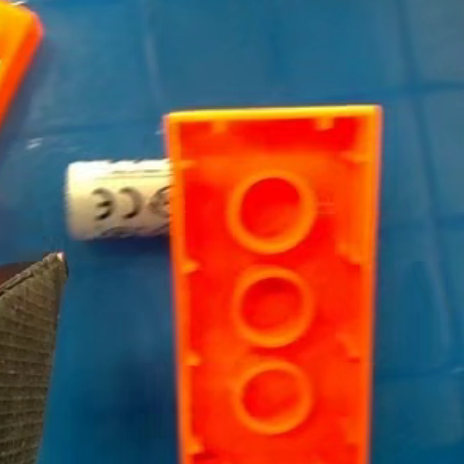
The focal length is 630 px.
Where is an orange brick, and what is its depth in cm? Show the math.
Location: (274, 197)
Endpoints: (177, 301), (373, 295)
Apparent size = sqrt((373 - 177)^2 + (301 - 295)^2) = 196 px
Real size ≈ 3.1 cm
Distance from the camera = focal length * real size / apparent size = 630 * 3.1 / 196 = 10.0 cm
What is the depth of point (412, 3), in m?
0.13
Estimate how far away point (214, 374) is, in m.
0.10
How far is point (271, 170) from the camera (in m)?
0.10
